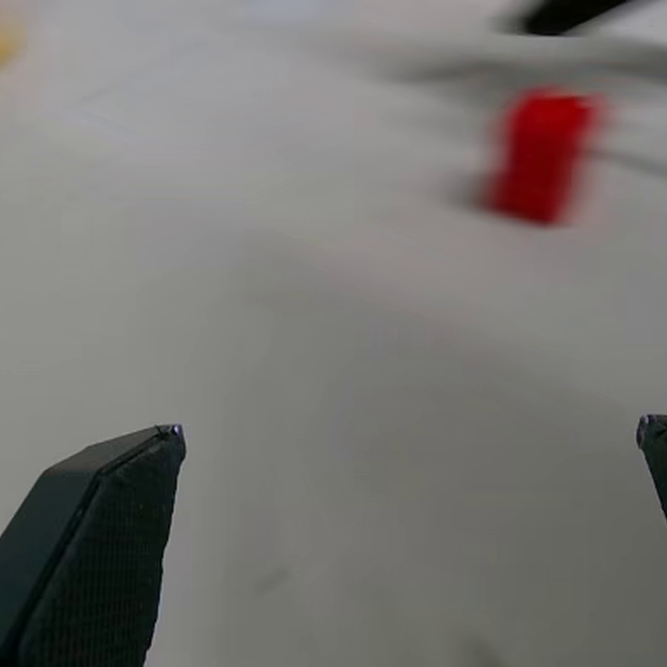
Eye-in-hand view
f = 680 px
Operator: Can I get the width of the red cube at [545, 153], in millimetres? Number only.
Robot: 30
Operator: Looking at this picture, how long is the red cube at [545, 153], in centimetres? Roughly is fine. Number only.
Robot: 5
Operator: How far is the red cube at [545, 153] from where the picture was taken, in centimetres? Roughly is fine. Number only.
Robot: 24
